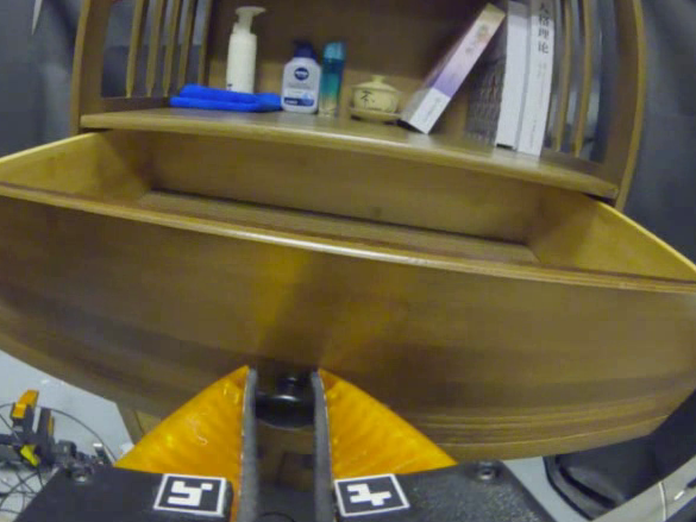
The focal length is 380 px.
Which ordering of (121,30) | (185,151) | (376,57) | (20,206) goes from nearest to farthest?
(20,206), (185,151), (376,57), (121,30)

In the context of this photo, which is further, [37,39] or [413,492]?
[37,39]

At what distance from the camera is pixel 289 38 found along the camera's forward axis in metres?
0.541

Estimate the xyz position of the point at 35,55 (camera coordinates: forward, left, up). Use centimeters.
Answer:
(67.7, 91.1, 69.1)

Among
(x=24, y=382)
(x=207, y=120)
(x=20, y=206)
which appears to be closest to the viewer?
(x=20, y=206)

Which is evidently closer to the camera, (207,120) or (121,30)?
(207,120)

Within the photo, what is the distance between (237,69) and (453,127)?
37.6 cm

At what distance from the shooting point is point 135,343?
147 millimetres

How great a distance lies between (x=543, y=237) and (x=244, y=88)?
1.591 feet

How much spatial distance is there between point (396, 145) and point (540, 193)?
0.708 ft

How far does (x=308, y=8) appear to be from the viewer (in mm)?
510

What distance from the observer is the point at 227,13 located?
51.1 centimetres

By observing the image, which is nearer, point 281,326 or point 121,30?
point 281,326

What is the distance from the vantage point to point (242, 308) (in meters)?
0.134

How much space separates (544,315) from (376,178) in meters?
0.308

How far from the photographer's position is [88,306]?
13.9 cm

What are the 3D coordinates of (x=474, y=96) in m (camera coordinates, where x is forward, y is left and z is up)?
(0.554, -0.220, 0.300)

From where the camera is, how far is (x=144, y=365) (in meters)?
0.153

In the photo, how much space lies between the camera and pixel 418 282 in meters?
0.126

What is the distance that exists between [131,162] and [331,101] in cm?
34.4

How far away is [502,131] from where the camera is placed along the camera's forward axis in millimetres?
459

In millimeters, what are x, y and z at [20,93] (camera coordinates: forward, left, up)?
(695, 938, 544)

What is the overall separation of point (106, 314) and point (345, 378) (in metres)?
0.106
